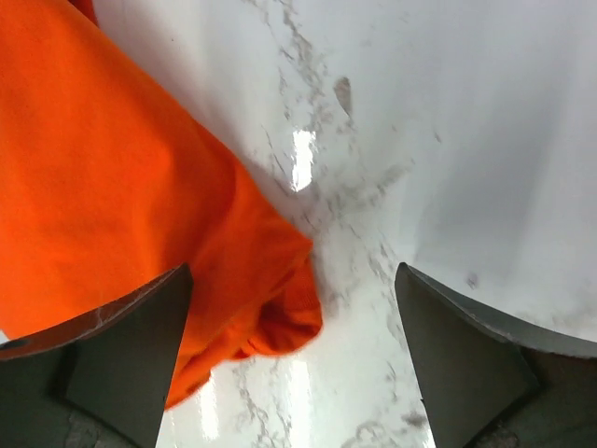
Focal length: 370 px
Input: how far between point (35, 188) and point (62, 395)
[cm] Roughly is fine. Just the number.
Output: 14
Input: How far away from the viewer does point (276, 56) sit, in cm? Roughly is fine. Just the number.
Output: 16
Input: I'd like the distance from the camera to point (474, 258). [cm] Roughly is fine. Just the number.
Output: 15
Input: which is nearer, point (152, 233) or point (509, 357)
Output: point (509, 357)
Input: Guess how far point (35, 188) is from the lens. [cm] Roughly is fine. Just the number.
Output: 17
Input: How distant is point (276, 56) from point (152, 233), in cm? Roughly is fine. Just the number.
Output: 9
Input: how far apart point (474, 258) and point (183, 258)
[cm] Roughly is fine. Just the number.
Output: 12
